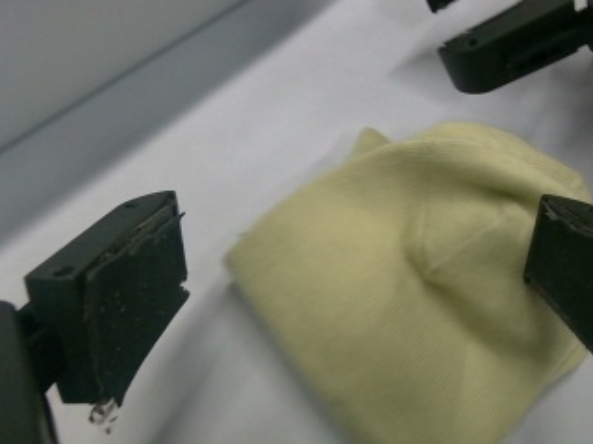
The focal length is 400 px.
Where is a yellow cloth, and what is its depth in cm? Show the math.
Pixel: (377, 263)
Opposite edges: (344, 165), (538, 392)
Size in the image = sqrt((538 - 344)^2 + (392 - 165)^2) = 299 px
Real size: about 7.3 cm
Depth = focal length * real size / size in the image = 400 * 7.3 / 299 = 9.8 cm
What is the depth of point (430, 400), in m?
0.089
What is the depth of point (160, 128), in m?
0.147
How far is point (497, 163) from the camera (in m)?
0.103
